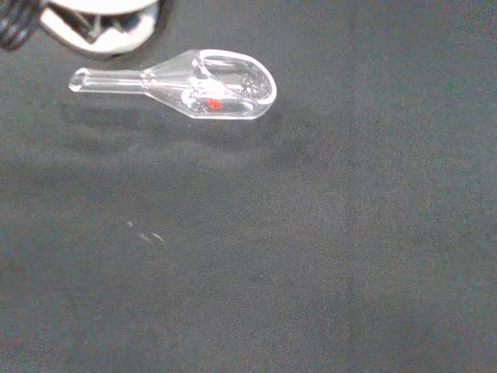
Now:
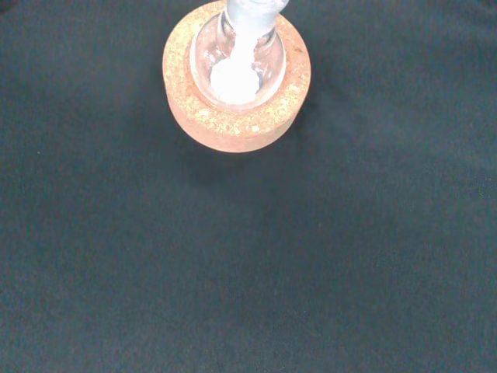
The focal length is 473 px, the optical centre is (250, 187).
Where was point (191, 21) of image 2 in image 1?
out of view
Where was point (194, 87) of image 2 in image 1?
out of view
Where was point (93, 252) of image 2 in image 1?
out of view
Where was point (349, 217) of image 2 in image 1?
out of view
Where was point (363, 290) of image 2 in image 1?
out of view
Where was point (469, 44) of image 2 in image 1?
[64, 184]
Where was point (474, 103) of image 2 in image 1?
[64, 264]
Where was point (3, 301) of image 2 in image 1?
out of view
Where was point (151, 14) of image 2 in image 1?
out of view
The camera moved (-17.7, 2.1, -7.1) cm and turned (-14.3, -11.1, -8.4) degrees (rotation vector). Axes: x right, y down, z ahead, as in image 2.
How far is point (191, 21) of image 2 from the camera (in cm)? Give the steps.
Same point in image 1: out of view, so can't triangulate
Depth by eye ≈ 25.3 cm
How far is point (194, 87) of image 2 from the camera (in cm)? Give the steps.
Same point in image 1: out of view, so can't triangulate
Depth by eye ≈ 24.3 cm
